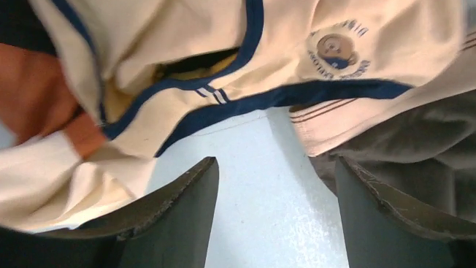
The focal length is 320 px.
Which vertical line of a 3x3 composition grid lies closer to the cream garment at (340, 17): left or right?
Right

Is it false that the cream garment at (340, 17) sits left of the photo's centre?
Yes

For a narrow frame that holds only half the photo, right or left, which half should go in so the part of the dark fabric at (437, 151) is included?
Right

